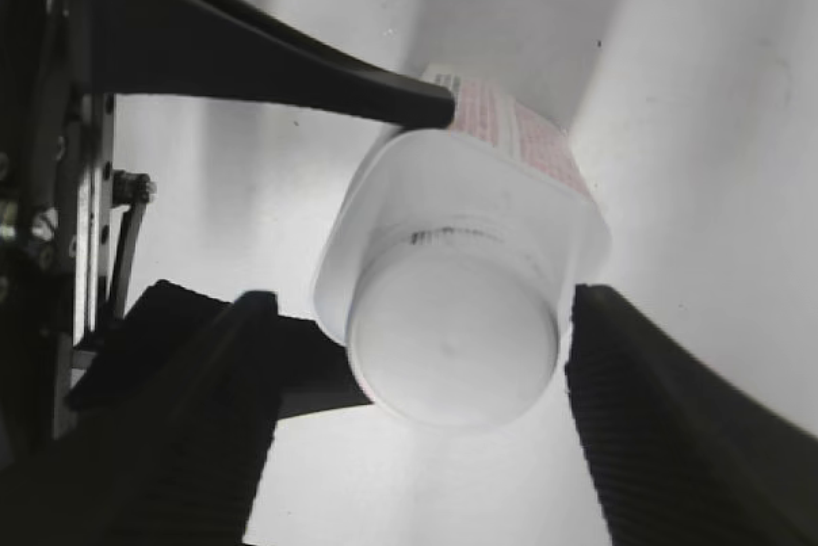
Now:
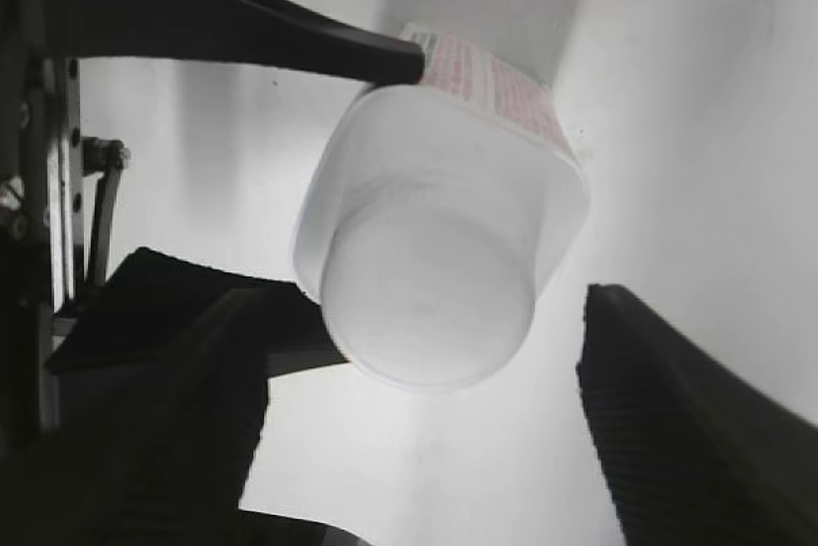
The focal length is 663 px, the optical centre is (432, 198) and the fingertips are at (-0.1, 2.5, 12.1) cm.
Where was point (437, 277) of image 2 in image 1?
[461, 321]
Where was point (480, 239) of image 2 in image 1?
[506, 286]
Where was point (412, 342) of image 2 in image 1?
[434, 383]
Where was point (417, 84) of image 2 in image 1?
[447, 129]
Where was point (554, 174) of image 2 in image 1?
[579, 222]
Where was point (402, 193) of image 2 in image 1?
[430, 236]
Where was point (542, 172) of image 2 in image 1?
[567, 220]
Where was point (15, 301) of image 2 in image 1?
[36, 331]
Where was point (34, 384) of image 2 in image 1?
[49, 419]
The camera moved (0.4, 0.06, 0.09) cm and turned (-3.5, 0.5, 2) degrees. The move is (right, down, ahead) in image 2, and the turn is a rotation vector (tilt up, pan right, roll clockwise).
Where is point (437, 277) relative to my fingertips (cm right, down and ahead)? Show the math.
Match in image 1: (461, 321)
Lens distortion: small
With the camera's turn undone = (461, 321) rotated by (3.5, -0.5, -2) degrees = (458, 279)
Disparity in x = 458 - 437 = 21 px
Pixels from centre = 458 - 432 = 26 px
Depth = (focal length · move right - pixels from centre · move ahead) / disparity = (663 · 0.4 - 26 · 0.09) / 21 = (265.2 - 2.34) / 21 = 262.86 / 21 = 12.5 cm
Right of the camera = (x - centre x) · depth / focal length = (437 - 432) · 12.5 / 663 = 0.1 cm
Down from the camera = (y - centre y) · depth / focal length = (277 - 198) · 12.5 / 663 = 1.5 cm
From the fingertips = (right, down, depth) - fingertips = (0.1, 1.5, 12.5) - (-0.1, 2.5, 12.1) = (0.2, -1.0, 0.4) cm
Would the fingertips close on that exact spot? maybe
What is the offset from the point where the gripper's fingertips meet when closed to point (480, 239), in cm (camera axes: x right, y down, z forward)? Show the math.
Match in image 1: (506, 286)
Lens distortion: small
With the camera's turn undone = (506, 286) rotated by (3.5, -0.5, -2) degrees = (502, 243)
Disparity in x = 502 - 480 = 22 px
Pixels from centre = 502 - 432 = 70 px
Depth = (focal length · move right - pixels from centre · move ahead) / disparity = (663 · 0.4 - 70 · 0.09) / 22 = (265.2 - 6.3) / 22 = 258.9 / 22 = 11.8 cm
Right of the camera = (x - centre x) · depth / focal length = (480 - 432) · 11.8 / 663 = 0.9 cm
Down from the camera = (y - centre y) · depth / focal length = (239 - 198) · 11.8 / 663 = 0.7 cm
From the fingertips = (right, down, depth) - fingertips = (0.9, 0.7, 11.8) - (-0.1, 2.5, 12.1) = (1.0, -1.8, -0.3) cm
Would the fingertips close on that exact spot? maybe
